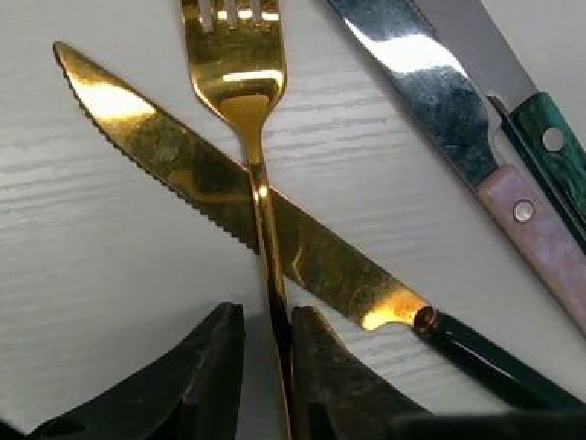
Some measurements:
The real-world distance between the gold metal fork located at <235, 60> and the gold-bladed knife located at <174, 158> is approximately 27 millimetres.
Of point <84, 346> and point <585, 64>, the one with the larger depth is point <585, 64>.
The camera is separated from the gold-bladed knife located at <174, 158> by 144 millimetres.
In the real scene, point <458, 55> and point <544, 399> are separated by 95 millimetres, point to point.
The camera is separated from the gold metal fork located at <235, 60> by 144 millimetres.
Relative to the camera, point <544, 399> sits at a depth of 161 millimetres.
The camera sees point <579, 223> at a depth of 161 millimetres.
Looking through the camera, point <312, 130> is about 152 millimetres away.
